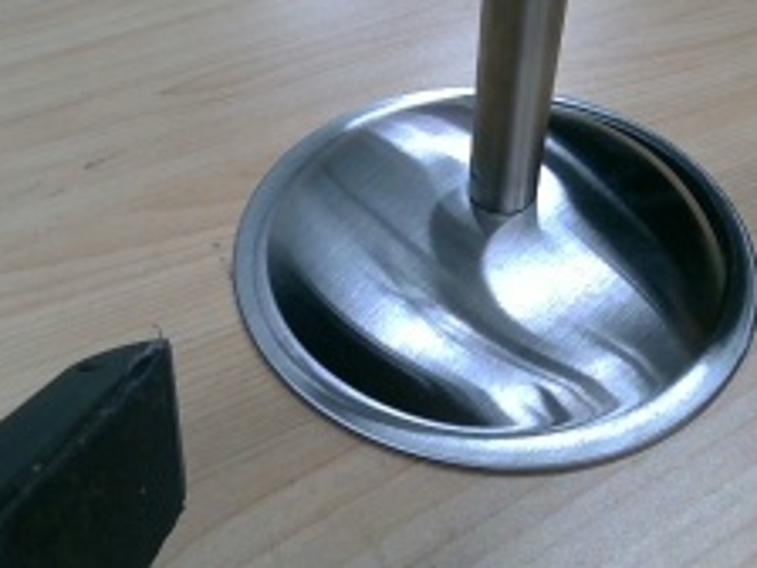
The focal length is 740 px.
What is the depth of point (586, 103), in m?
0.248
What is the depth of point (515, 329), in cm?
18.9
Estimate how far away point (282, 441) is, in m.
0.174
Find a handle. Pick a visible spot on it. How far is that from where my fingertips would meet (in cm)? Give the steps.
Where the fingertips would meet: at (486, 376), depth: about 11.4 cm
Handle: at (505, 150), depth: about 18.0 cm
Ahead = object depth - fingertip depth = 18.0 - 11.4 = 6.6 cm
Right of the fingertips: about 1.0 cm
Down from the fingertips: about -5.1 cm
Distance = sqrt(ahead^2 + right^2 + down^2) = sqrt(6.6^2 + 1.0^2 + (-5.1)^2) = 8.4 cm
